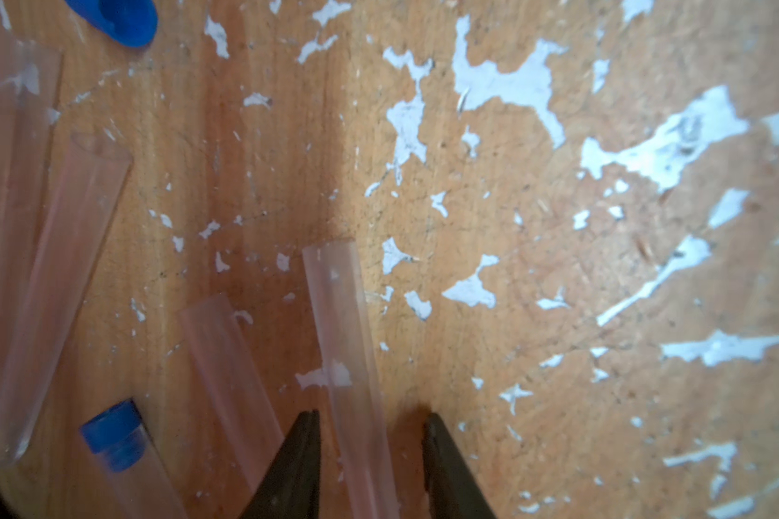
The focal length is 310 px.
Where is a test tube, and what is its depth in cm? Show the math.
Position in the image: (330, 262)
Endpoints: (329, 397), (379, 389)
Apparent size = √((379 - 329)² + (397 - 389)²) = 51 px
Real size ≈ 1.7 cm
Distance = focal length · real size / apparent size = 310 · 1.7 / 51 = 10.3 cm
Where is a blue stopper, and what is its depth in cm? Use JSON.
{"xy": [115, 4], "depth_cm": 8.7}
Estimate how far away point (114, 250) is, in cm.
11.4
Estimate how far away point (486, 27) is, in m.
0.077
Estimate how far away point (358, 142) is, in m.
0.088
